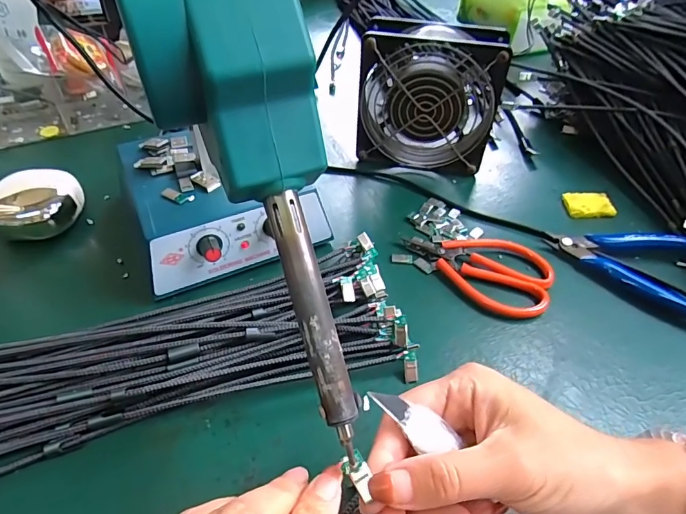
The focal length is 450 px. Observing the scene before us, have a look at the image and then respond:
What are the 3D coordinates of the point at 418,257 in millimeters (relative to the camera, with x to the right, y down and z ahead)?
(59, 1, 349)

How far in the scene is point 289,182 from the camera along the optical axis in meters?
0.16

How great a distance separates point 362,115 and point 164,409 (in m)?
0.29

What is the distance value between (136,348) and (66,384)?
0.133 feet

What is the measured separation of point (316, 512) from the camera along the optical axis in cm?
15.9

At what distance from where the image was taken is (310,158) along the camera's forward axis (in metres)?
0.16

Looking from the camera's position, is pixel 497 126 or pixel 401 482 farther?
pixel 497 126

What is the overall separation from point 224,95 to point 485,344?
0.756 ft

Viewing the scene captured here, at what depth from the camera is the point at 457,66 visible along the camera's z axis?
38.0 centimetres

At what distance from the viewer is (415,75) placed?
0.37 metres

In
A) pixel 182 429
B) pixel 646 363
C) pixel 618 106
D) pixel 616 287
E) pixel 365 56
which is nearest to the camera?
pixel 182 429

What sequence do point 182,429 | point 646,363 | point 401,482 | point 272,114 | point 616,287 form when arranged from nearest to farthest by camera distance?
point 272,114 → point 401,482 → point 182,429 → point 646,363 → point 616,287

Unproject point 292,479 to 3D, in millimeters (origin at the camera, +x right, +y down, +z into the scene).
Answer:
(-20, 86, 173)

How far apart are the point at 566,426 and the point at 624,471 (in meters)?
0.03

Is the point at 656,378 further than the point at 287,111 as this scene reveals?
Yes

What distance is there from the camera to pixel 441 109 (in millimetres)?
388

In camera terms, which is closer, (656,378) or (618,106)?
(656,378)

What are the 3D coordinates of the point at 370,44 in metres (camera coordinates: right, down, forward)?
(0.022, -0.171, 0.361)

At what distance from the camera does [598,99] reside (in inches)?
17.69

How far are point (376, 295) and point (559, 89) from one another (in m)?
0.34

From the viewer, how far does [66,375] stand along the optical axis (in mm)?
262

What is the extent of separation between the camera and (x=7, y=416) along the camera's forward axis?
0.808 feet

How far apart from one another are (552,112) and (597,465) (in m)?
0.43
